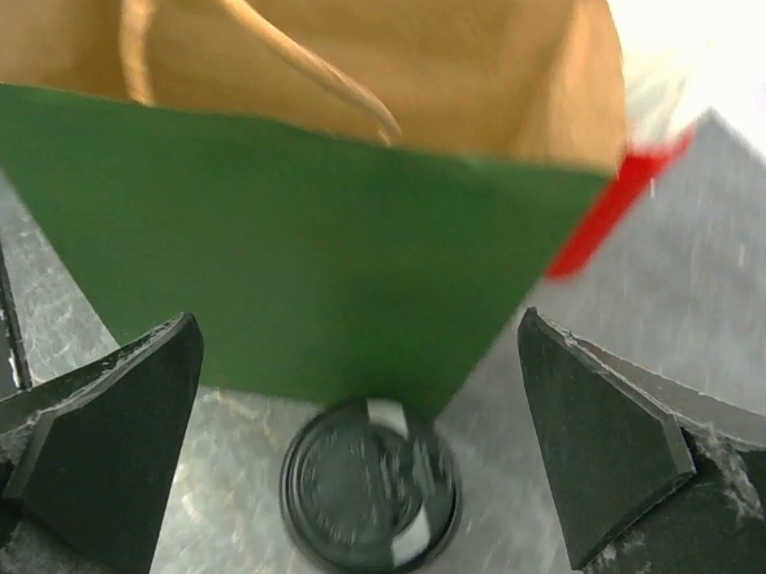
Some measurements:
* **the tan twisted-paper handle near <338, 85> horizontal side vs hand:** Left.
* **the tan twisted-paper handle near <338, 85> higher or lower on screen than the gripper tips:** Higher.
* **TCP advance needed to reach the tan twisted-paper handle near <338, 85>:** 6.5 inches.
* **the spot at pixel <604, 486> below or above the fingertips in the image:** Below.
